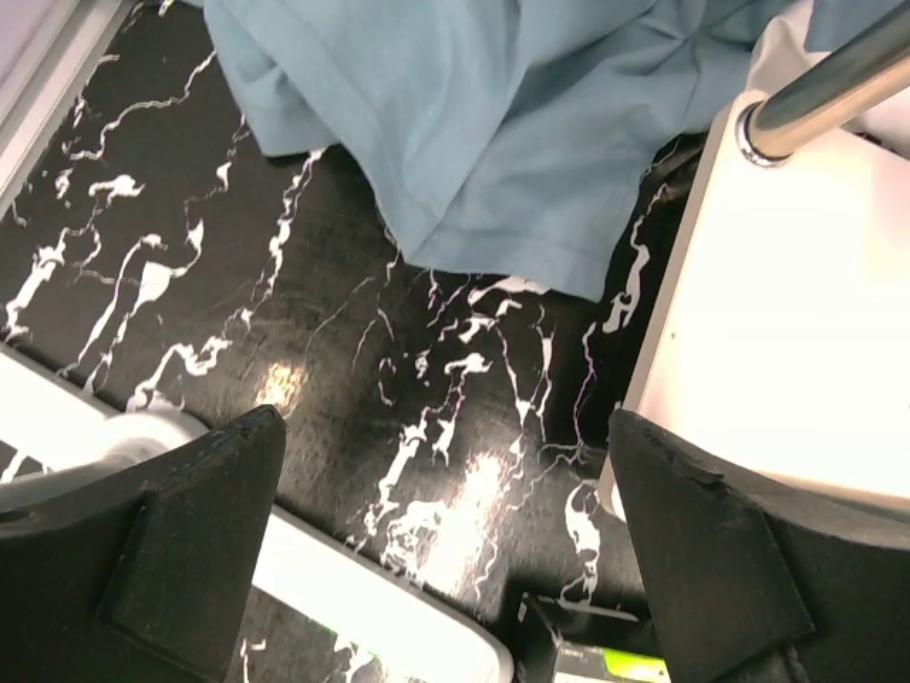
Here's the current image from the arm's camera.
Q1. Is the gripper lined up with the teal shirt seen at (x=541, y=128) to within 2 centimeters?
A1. No.

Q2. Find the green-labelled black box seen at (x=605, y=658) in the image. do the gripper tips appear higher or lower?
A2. The gripper tips are higher in the image.

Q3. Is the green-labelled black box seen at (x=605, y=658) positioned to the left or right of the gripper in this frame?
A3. Right, that's it.

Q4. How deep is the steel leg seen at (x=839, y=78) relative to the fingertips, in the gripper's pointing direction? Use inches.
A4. About 5 inches, forward only.

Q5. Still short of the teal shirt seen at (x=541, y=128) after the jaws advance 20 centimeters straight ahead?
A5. No.

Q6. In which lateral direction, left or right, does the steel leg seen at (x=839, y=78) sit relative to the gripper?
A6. right

